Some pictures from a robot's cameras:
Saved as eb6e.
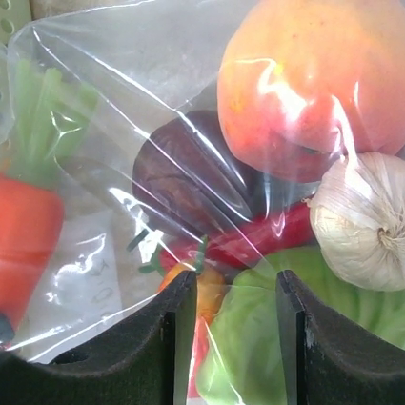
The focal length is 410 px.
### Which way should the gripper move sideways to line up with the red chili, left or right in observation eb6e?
Right

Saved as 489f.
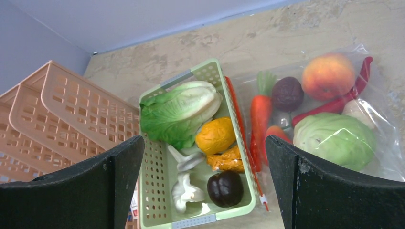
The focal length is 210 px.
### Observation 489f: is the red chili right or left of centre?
Right

